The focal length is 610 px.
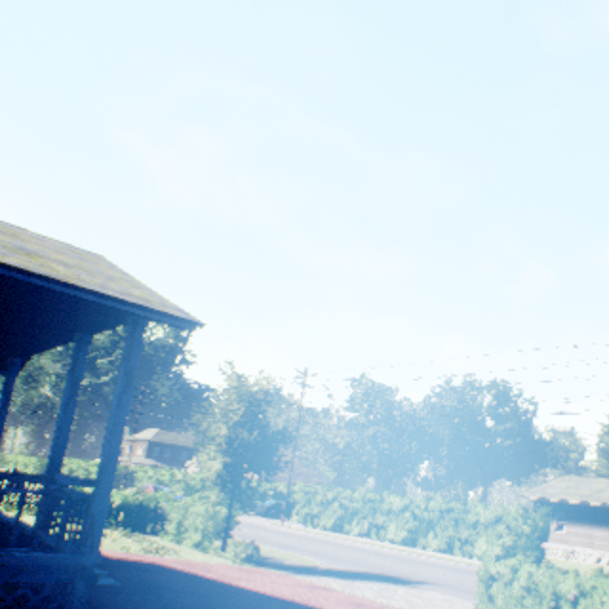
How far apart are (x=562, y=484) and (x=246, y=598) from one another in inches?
1633

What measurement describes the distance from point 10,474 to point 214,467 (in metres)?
14.3

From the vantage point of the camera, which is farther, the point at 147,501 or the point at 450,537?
the point at 450,537

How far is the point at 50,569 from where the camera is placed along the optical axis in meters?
8.25

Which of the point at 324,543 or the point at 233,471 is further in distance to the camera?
the point at 324,543

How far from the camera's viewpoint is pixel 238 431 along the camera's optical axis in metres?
21.8

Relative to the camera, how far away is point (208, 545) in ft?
72.6

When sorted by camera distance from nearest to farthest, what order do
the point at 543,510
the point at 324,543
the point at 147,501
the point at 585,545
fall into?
1. the point at 147,501
2. the point at 543,510
3. the point at 324,543
4. the point at 585,545

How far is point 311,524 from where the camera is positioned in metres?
45.1

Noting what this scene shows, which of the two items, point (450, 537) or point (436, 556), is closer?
point (436, 556)

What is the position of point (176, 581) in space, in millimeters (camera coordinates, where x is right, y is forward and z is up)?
(-2748, 13317, -6160)

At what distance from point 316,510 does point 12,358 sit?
1304 inches

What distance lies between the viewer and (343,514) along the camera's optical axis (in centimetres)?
4137

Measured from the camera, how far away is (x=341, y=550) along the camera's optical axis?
97.1 ft

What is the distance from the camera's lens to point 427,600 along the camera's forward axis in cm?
1634

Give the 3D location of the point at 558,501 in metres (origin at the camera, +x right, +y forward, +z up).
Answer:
(19.80, 43.22, -15.47)

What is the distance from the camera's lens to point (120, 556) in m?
16.5

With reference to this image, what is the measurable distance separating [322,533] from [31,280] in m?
35.0

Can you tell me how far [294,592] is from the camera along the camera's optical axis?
14.8 metres

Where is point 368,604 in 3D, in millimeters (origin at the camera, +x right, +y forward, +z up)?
(1660, 14913, -7885)

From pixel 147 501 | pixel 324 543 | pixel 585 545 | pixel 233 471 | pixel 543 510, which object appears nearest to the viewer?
pixel 233 471

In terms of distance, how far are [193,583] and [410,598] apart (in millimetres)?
6685

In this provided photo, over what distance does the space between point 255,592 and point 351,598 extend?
337 centimetres
